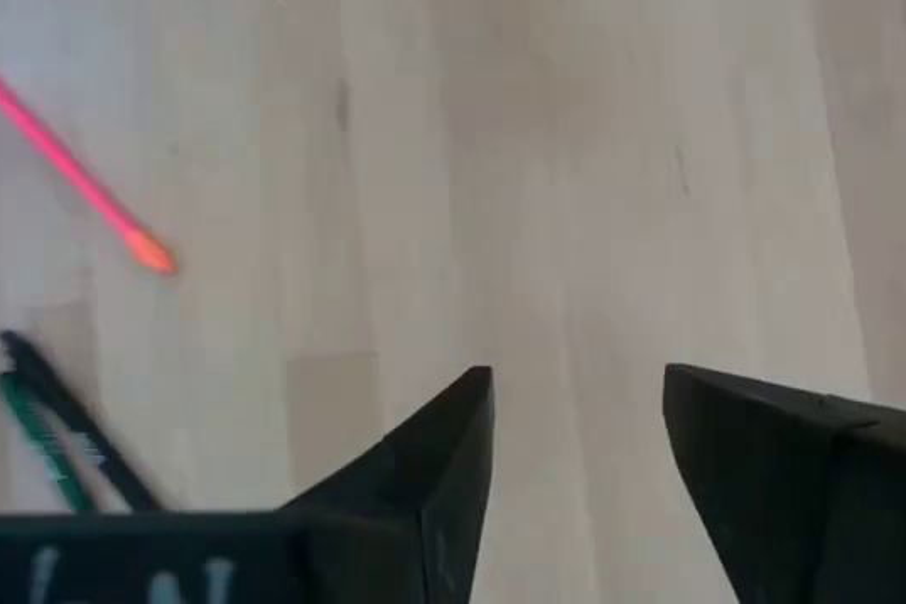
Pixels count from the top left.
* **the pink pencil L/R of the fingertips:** left
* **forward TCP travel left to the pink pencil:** 16.0 cm
